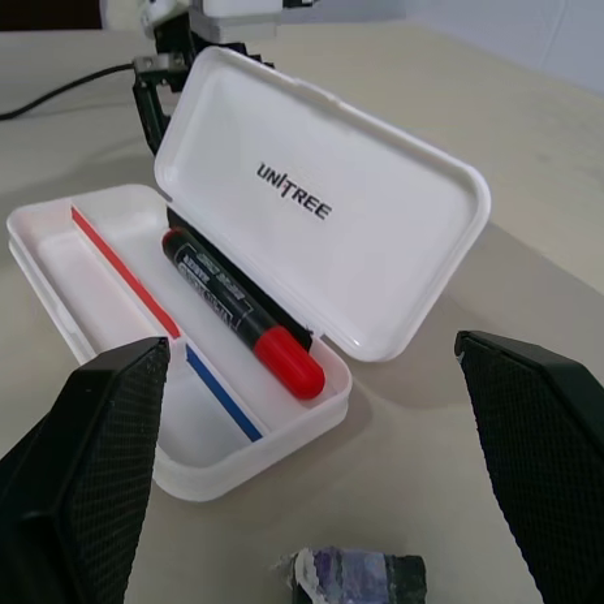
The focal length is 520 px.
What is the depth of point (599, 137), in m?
0.444
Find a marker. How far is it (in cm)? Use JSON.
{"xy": [274, 345], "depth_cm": 19.3}
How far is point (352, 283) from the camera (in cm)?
19.7
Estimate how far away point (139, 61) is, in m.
0.273
